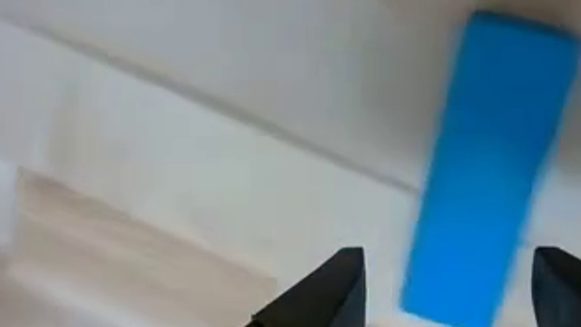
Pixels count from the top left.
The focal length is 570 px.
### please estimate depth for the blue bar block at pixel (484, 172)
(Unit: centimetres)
12.1

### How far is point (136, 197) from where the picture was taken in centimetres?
17.2

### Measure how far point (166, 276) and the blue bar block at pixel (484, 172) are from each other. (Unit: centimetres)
10.2

